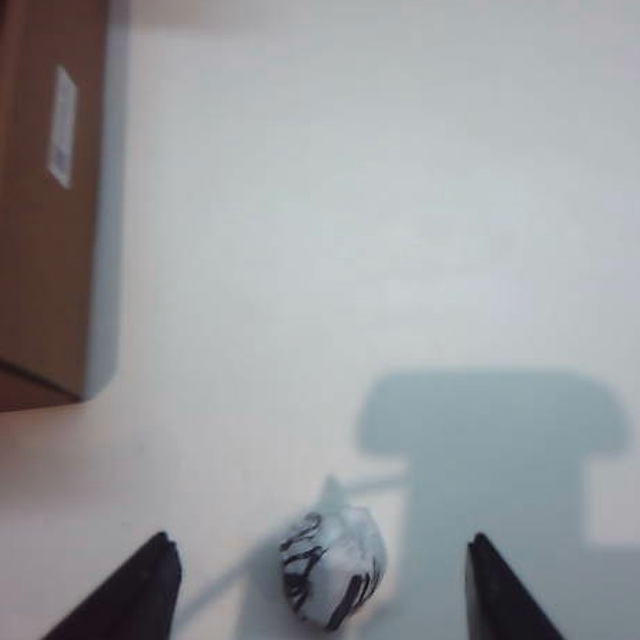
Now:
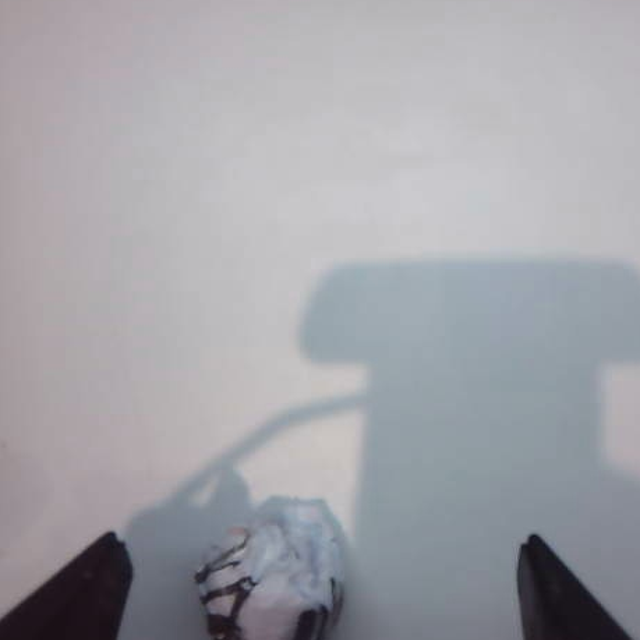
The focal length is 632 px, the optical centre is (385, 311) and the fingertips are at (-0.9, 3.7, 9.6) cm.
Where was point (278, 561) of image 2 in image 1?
[339, 539]
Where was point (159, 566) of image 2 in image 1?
[257, 541]
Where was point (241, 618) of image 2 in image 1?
[311, 575]
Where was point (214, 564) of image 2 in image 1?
[294, 538]
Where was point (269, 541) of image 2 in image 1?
[333, 527]
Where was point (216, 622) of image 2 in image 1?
[292, 579]
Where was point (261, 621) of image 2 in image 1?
[325, 578]
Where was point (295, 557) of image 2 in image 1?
[351, 538]
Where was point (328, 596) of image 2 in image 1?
[371, 568]
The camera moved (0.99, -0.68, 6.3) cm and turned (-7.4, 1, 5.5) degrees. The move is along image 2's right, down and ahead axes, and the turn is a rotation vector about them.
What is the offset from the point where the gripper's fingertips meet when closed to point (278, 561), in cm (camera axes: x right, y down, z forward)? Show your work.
Same point in image 1: (339, 539)
Lens distortion: small
With the camera's turn undone = (339, 539) rotated by (7.4, -1, -5.5) degrees = (347, 454)
Disparity in y = 454 - 561 = -107 px
Pixels from centre = 454 - 311 = 143 px
Depth = (focal length * move down - pixels from centre * move ahead) / disparity = (632 * (-0.68) - 143 * 6.3) / (-107) = (-429.76 - 900.9) / (-107) = -1330.66 / (-107) = 12.4 cm
Right of the camera = (x - centre x) * depth / focal length = (278 - 385) * 12.4 / 632 = -2.1 cm
Down from the camera = (y - centre y) * depth / focal length = (561 - 311) * 12.4 / 632 = 4.9 cm
Offset = (right, down, depth) - fingertips = (-2.1, 4.9, 12.4) - (-0.9, 3.7, 9.6) = (-1.2, 1.2, 2.8) cm
Between the fingers? no
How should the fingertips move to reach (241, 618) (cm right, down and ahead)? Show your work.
Same point in image 1: (311, 575)
Lens distortion: small
With the camera's turn undone = (311, 575) rotated by (7.4, -1, -5.5) degrees = (324, 490)
Disparity in y = 490 - 618 = -128 px
Pixels from centre = 490 - 311 = 179 px
Depth = (focal length * move down - pixels from centre * move ahead) / disparity = (632 * (-0.68) - 179 * 6.3) / (-128) = (-429.76 - 1127.7) / (-128) = -1557.46 / (-128) = 12.2 cm
Right of the camera = (x - centre x) * depth / focal length = (241 - 385) * 12.2 / 632 = -2.8 cm
Down from the camera = (y - centre y) * depth / focal length = (618 - 311) * 12.2 / 632 = 5.9 cm
Offset = (right, down, depth) - fingertips = (-2.8, 5.9, 12.2) - (-0.9, 3.7, 9.6) = (-1.9, 2.2, 2.6) cm
Between the fingers? no
